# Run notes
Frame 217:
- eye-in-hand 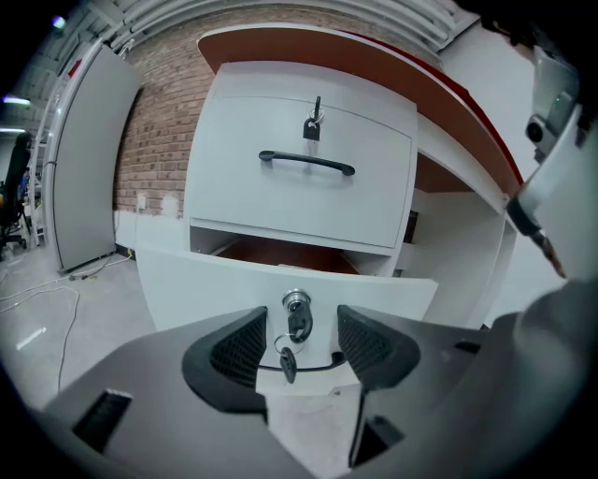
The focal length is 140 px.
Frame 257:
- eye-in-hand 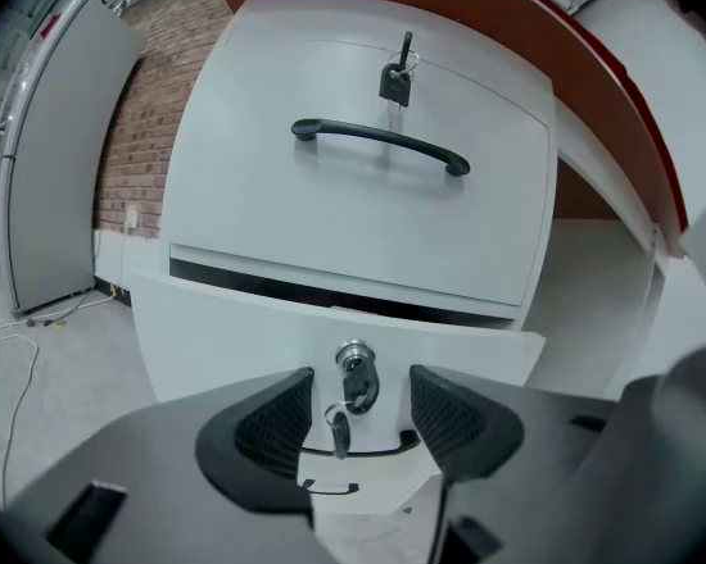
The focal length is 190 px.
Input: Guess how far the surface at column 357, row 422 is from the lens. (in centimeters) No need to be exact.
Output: 11
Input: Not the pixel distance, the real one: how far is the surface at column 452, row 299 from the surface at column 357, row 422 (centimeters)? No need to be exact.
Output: 11
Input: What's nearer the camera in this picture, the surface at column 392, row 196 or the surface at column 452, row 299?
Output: surface at column 392, row 196
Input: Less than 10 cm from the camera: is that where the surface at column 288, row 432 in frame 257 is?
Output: Yes.
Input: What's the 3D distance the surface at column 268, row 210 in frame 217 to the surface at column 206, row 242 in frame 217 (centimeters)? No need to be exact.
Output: 13
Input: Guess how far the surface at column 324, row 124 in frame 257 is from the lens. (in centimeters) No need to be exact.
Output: 9
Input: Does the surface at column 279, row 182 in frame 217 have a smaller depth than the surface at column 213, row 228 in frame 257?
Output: No.
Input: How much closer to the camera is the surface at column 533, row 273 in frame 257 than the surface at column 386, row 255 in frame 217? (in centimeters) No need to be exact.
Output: 6
